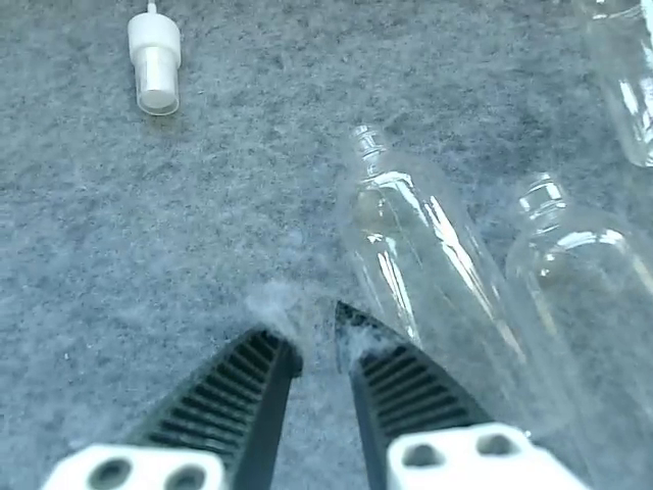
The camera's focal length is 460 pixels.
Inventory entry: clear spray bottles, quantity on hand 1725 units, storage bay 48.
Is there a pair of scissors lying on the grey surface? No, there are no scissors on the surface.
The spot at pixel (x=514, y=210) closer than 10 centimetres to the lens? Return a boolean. false
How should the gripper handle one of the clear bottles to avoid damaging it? It should close gently around the bottle's body, as excessive force could dent or crush the thin, clear walls.
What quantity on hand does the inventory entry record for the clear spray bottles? 1725 units
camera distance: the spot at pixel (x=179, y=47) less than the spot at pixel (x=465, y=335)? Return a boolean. false
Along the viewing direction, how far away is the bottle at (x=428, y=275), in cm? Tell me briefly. Approximately 16.9 centimetres.
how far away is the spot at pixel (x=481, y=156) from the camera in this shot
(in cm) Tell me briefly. Around 18.7 centimetres.
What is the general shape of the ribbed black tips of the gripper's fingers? The fingertips are wedge-shaped, tapering to a point.
